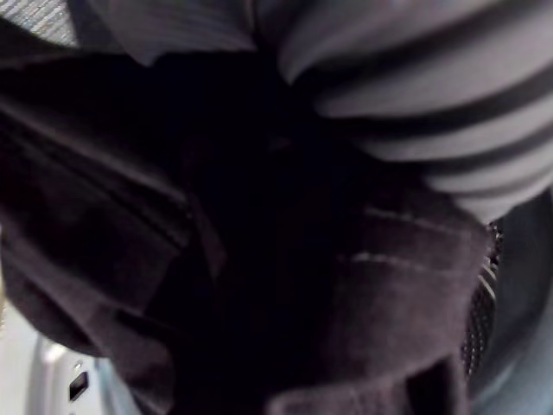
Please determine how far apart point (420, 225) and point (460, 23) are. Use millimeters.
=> Approximately 44 millimeters
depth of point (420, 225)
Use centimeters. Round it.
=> Approximately 6 centimeters
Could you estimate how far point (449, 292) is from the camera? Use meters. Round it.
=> Approximately 0.06 meters
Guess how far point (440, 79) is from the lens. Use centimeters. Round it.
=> Approximately 7 centimeters
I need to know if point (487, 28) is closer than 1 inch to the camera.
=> No
